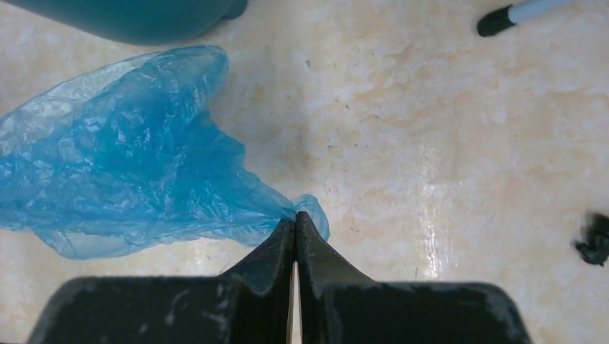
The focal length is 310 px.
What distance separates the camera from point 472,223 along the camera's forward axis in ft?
0.929

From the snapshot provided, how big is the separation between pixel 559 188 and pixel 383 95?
0.173m

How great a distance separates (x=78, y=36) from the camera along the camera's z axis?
334 millimetres

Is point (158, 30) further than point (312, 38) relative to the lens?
No

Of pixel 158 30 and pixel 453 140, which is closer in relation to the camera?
pixel 158 30

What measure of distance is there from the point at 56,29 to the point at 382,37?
13.80 inches

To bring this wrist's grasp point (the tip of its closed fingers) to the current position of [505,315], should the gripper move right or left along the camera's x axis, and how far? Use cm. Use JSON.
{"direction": "right", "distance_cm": 2.4}

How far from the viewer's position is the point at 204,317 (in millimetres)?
30

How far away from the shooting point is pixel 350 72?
0.955 feet

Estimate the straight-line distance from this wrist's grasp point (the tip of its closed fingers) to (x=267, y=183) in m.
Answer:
0.167

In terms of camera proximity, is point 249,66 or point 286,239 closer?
point 286,239

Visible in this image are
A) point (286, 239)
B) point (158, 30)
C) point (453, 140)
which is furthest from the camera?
point (453, 140)

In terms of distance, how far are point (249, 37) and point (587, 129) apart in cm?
31.4

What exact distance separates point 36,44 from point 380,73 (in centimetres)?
37.8

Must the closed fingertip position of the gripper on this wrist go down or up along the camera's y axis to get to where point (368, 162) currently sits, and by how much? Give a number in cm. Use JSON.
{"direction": "up", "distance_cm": 3.2}

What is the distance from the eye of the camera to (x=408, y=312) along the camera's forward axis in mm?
31

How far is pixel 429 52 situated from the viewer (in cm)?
27.9

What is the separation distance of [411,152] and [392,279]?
12.3 centimetres

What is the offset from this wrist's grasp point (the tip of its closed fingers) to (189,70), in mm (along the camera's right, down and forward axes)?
(-79, -95, 73)

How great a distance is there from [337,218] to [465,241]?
11.9cm

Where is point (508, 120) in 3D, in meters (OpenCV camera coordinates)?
(0.180, -0.047, 0.272)

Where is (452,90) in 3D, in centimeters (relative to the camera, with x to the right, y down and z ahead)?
(13.3, -7.5, 27.8)

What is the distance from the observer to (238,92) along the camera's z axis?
31.0cm

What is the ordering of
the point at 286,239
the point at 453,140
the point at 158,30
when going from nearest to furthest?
the point at 286,239 → the point at 158,30 → the point at 453,140

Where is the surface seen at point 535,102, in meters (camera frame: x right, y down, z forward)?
(0.201, -0.062, 0.268)

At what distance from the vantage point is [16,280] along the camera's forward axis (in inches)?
14.62

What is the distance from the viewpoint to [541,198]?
272 millimetres
